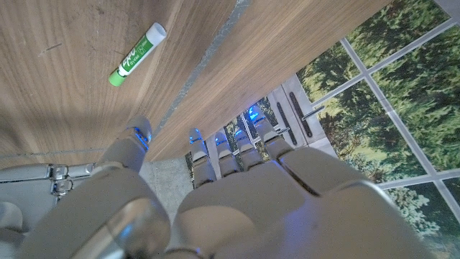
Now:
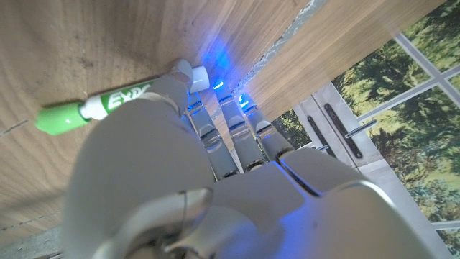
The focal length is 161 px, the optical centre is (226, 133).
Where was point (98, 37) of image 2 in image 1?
out of view
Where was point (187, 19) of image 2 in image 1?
out of view
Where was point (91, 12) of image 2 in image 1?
out of view
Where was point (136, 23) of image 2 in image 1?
out of view
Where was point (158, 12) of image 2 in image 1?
out of view
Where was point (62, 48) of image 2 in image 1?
out of view
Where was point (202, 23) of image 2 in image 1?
out of view
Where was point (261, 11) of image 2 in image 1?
out of view
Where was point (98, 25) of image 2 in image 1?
out of view
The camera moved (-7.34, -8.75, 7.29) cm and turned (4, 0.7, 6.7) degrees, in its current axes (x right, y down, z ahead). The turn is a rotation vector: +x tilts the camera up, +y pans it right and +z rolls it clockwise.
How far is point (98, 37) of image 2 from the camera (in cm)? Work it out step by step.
In image 1: out of view, so can't triangulate
Depth by eye ≈ 6.9 cm
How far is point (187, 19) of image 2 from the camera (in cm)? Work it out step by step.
In image 1: out of view, so can't triangulate
Depth by eye ≈ 7.7 cm
